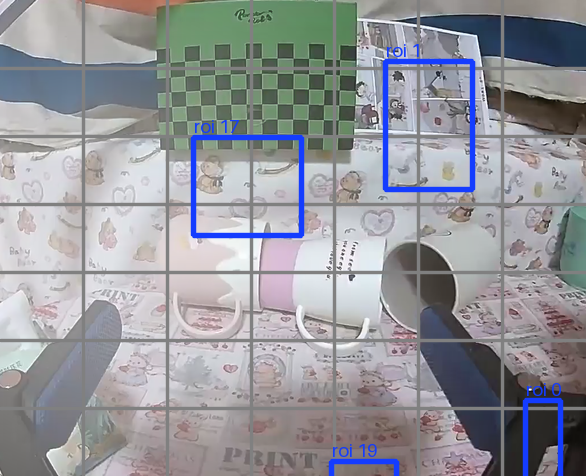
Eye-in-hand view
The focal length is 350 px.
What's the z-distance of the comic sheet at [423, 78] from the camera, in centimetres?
39.2 cm.
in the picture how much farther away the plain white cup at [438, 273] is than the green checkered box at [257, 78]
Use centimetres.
7.2 cm.
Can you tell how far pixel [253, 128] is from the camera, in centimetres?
28.3 cm.
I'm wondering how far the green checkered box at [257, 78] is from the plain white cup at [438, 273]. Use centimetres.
25.1 cm.
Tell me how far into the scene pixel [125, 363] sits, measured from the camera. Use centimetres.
23.2 cm.
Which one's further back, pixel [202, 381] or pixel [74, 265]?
Pixel [74, 265].
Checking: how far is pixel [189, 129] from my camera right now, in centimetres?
28.0 cm.
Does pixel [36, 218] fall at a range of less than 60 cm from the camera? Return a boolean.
True
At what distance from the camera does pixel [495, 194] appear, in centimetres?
33.3 cm.
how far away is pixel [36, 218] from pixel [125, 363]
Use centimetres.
22.8 cm.
